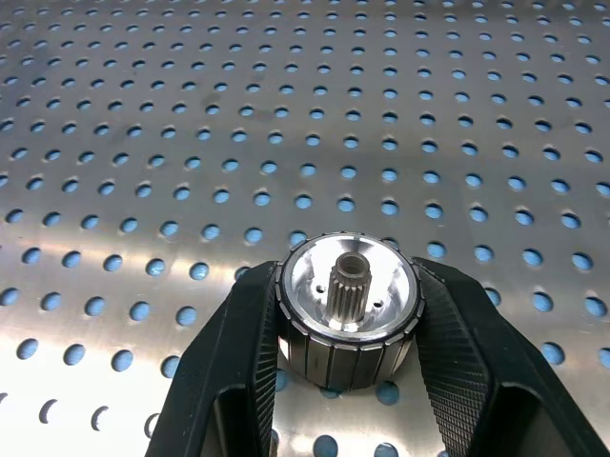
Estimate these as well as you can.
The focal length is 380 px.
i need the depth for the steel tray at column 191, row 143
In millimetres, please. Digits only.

179

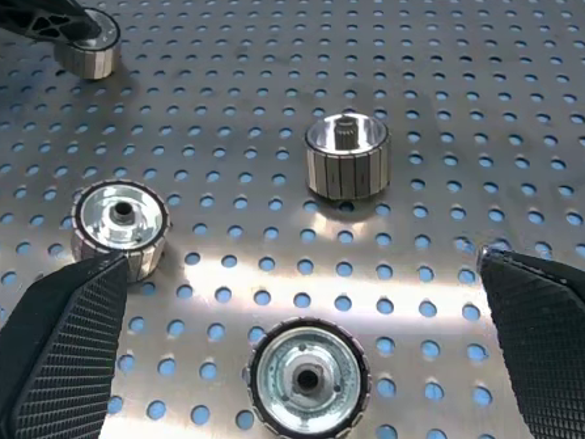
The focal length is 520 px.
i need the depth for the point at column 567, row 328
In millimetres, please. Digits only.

80

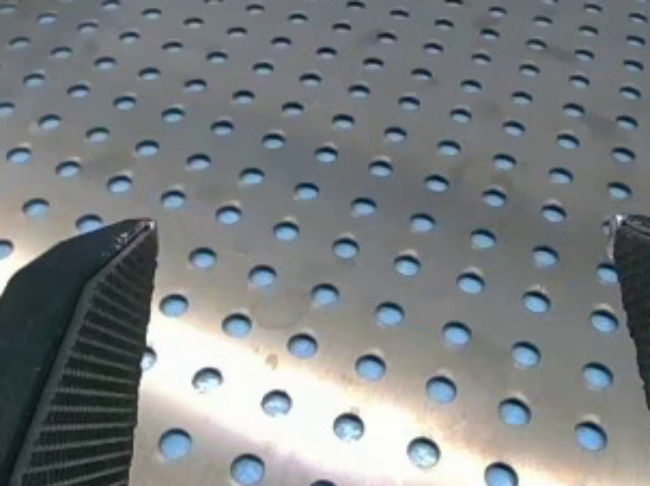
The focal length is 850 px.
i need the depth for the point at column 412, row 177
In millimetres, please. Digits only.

244

